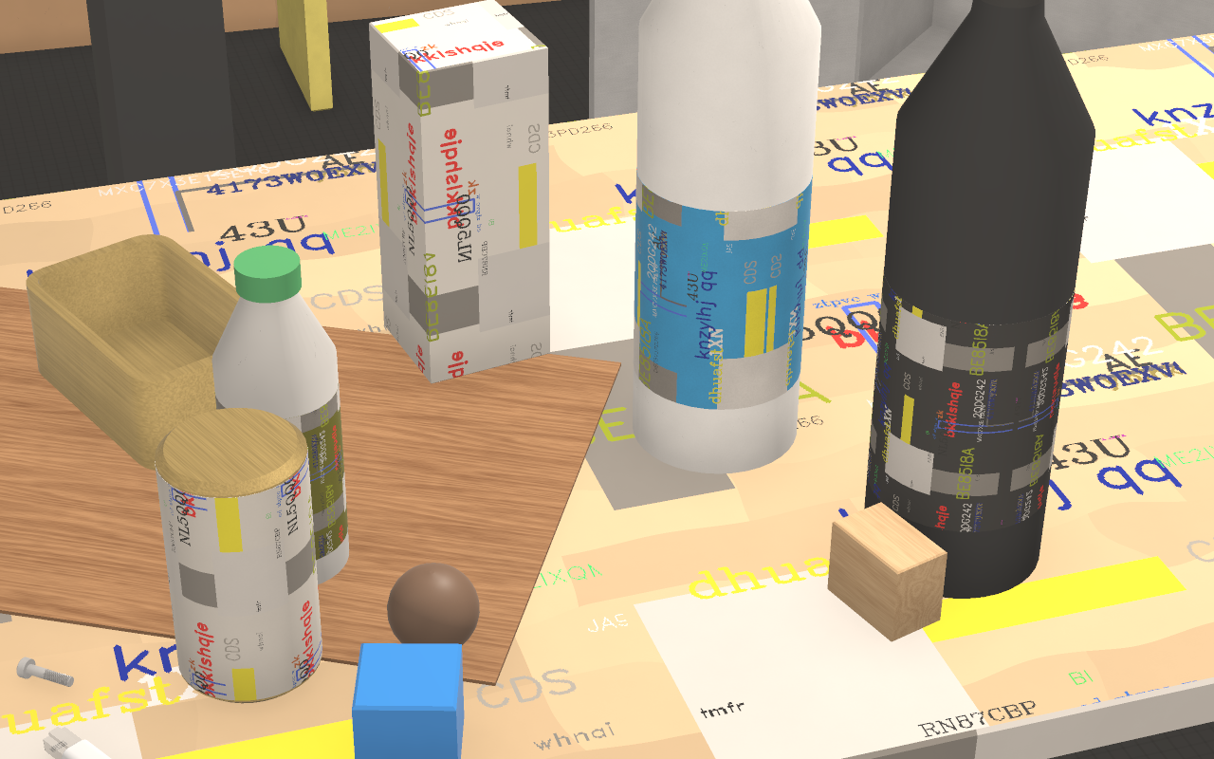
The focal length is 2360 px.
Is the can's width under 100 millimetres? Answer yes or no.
Yes

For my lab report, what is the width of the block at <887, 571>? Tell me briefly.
About 66 millimetres.

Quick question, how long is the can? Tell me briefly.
Roughly 133 millimetres at its longest.

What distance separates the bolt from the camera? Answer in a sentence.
It's roughly 1078 millimetres from the lens.

